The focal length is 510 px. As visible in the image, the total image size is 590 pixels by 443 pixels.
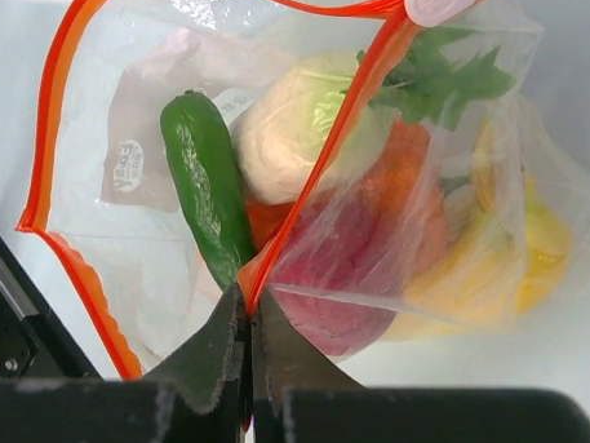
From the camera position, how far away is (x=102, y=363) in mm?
502

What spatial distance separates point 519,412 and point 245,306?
9.4 cm

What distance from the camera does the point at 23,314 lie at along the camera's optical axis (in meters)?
0.544

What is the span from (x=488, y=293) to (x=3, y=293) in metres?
0.531

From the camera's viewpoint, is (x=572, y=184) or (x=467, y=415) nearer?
(x=467, y=415)

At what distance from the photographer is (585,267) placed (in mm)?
306

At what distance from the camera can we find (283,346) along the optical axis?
3.64 inches

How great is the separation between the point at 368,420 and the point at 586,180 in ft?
1.067

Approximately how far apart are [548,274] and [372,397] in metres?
0.307

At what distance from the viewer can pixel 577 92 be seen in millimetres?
316

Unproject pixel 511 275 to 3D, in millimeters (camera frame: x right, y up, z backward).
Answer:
(124, -31, -292)

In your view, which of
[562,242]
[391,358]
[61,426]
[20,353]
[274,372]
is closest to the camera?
[61,426]

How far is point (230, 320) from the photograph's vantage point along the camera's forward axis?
0.107 metres

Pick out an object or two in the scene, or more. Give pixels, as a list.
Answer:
- green pepper (203,186)
- zip-top bag (146,260)

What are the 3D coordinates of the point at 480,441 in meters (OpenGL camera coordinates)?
(0.011, -0.013, -0.030)

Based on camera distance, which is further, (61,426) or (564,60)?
(564,60)

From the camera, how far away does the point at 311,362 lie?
8.6cm

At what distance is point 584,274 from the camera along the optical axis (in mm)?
307
